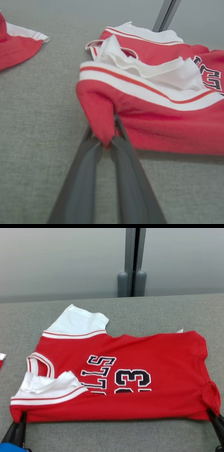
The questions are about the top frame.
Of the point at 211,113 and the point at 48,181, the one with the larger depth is the point at 211,113.
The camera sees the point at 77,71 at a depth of 18.1cm.
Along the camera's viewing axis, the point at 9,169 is 10.7cm out.
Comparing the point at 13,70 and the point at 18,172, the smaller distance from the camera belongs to the point at 18,172.
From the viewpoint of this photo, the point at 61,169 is 11.5cm away.
